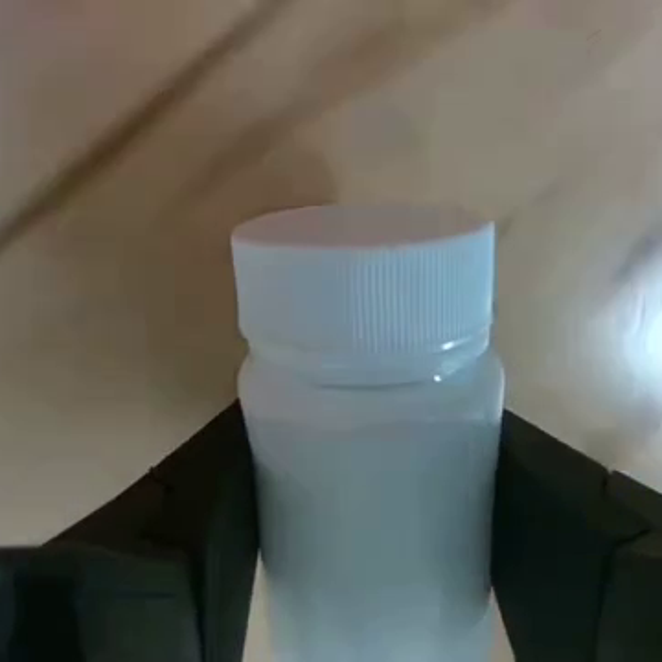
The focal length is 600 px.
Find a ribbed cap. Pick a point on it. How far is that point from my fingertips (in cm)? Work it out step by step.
Where the fingertips would meet: pixel (375, 429), depth: about 10.9 cm
Ribbed cap: pixel (365, 276), depth: about 7.0 cm
Forward = object depth - fingertip depth = 7.0 - 10.9 = -3.9 cm
Right of the fingertips: about -0.5 cm
Down from the fingertips: about -2.4 cm
Straight-line distance = sqrt(forward^2 + right^2 + down^2) = sqrt((-3.9)^2 + (-0.5)^2 + (-2.4)^2) = 4.6 cm
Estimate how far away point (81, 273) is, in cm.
9.0
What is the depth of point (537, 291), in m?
0.12
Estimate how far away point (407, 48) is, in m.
0.09
